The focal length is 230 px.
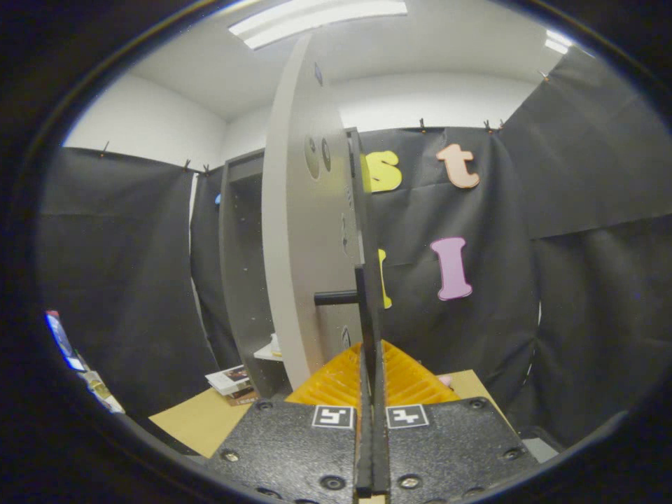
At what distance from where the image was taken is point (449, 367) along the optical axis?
3.057ft

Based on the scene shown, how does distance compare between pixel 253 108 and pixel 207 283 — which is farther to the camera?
pixel 253 108

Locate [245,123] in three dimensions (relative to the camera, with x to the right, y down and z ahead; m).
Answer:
(-0.845, -1.273, 1.537)

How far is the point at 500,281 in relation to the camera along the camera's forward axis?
0.874m

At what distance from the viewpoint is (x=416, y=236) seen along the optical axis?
100.8 cm

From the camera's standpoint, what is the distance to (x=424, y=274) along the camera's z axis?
99.5 cm

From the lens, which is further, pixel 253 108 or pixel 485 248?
pixel 253 108

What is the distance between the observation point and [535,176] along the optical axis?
66.0cm

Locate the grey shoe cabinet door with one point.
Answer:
(293,244)

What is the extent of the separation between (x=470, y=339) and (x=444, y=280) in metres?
0.404

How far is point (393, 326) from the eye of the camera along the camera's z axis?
1.017m

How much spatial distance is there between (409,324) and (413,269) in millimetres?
313

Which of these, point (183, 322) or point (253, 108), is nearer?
point (183, 322)

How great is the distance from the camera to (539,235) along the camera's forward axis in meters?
0.726

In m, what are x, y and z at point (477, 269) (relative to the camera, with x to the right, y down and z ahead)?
(0.670, 0.093, 0.920)

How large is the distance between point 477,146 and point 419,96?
2.142ft

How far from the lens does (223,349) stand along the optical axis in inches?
43.45

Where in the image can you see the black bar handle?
(336, 298)

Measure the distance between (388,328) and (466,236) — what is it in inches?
25.13
